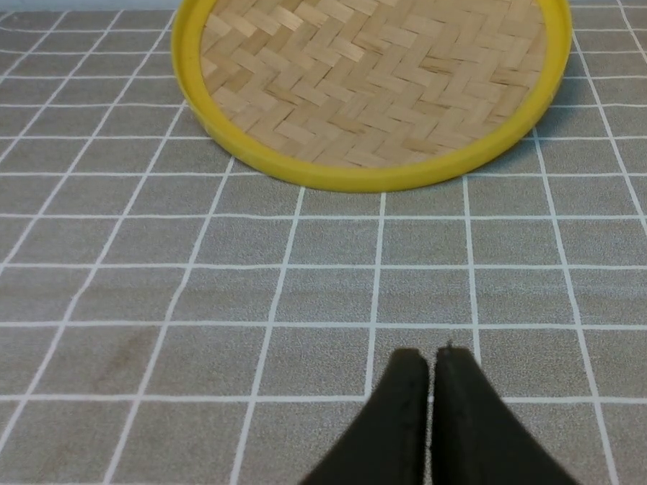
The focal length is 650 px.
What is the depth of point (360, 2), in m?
0.468
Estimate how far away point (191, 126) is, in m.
0.419
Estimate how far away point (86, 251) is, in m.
0.332
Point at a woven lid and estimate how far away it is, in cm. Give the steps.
Location: (371, 74)
Endpoints: (177, 79), (561, 79)
Span in the image = 561 − 177 = 384 px
Real span ≈ 23.5 cm
Distance from the camera = focal length × real span ÷ span in the image = 650 × 23.5 ÷ 384 = 39.8 cm
